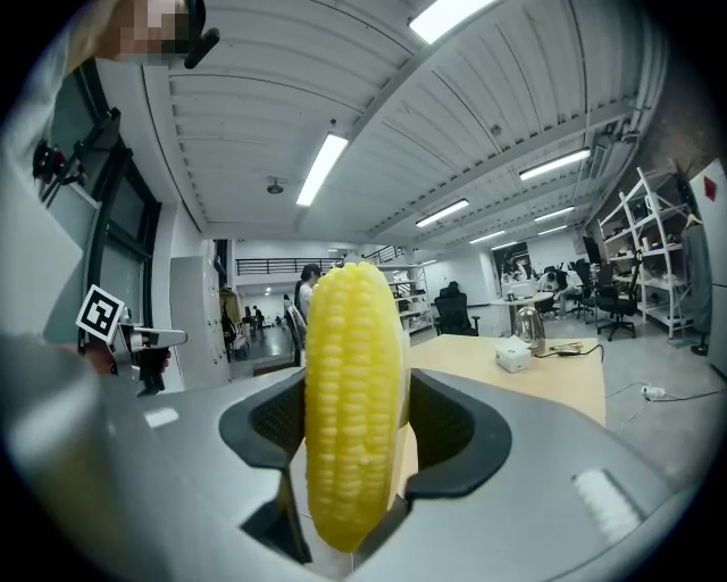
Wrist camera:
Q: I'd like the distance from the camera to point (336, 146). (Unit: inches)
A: 50.4 inches
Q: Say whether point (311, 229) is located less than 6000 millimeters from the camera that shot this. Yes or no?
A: Yes
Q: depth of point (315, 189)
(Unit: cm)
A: 184.7 centimeters
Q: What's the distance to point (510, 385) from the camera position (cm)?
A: 41.4 centimeters
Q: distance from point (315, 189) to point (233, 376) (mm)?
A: 3223 millimeters
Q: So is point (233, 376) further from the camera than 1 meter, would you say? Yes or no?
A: Yes
